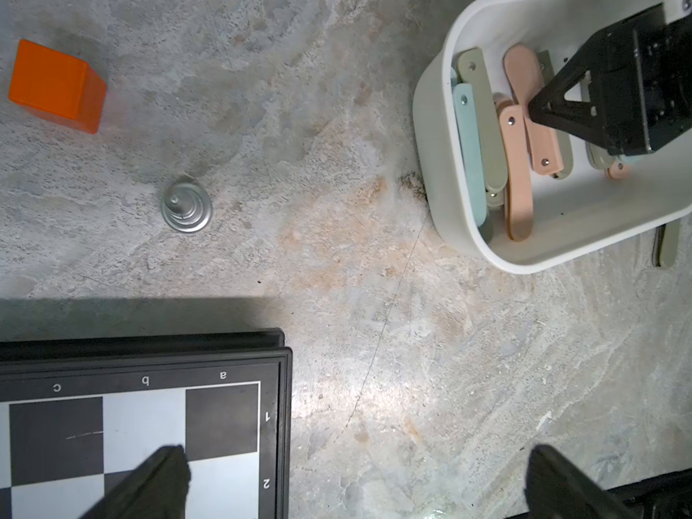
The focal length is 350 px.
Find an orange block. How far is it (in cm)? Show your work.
Position in the image: (57, 87)
Endpoints: (46, 119), (69, 56)
Size in pixels = √((69 - 46)² + (119 - 56)²) = 67 px
Real size ≈ 3.2 cm
Distance from the camera = focal length × real size / size in pixels = 350 × 3.2 / 67 = 16.7 cm
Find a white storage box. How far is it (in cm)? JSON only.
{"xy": [591, 212], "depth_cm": 31.2}
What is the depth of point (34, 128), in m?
0.195
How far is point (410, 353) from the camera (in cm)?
27.9
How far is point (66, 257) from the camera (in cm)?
20.4
